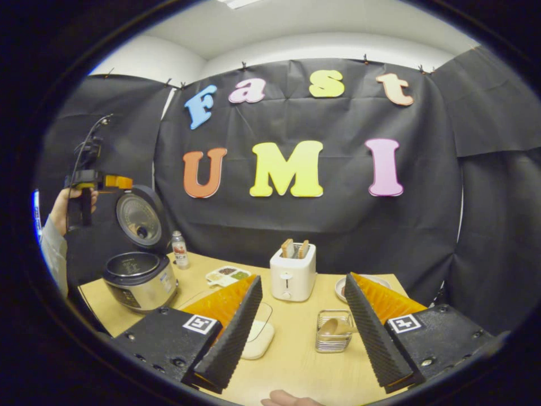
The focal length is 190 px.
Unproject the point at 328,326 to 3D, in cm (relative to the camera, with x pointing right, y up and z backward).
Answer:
(10.3, -28.2, -26.9)

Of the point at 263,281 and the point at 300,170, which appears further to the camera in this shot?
the point at 300,170

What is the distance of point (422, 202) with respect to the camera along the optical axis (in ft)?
2.02

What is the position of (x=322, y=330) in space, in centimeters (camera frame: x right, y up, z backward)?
(9.0, -28.9, -26.5)

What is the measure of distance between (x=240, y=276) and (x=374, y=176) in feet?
2.42

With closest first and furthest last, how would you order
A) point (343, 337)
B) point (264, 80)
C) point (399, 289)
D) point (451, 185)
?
point (343, 337) < point (399, 289) < point (451, 185) < point (264, 80)

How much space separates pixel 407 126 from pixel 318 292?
0.92 m

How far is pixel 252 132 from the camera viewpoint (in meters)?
0.88

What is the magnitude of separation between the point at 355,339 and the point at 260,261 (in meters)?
0.65

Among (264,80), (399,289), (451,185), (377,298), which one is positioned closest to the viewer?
(377,298)

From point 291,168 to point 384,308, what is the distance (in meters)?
0.80

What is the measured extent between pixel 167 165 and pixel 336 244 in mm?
1114

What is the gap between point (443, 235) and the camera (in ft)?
1.87

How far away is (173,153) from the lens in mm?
1008

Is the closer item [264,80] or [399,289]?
[399,289]

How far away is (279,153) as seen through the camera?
0.84 m

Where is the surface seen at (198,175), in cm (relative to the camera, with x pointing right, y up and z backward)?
(-41.8, 17.9, -96.5)

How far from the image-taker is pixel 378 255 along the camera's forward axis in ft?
2.30

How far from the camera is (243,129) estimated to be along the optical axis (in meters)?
0.90

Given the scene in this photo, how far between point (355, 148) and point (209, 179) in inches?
29.87

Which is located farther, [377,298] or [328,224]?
[328,224]

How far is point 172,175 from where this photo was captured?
1.01 metres

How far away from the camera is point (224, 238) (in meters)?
0.92
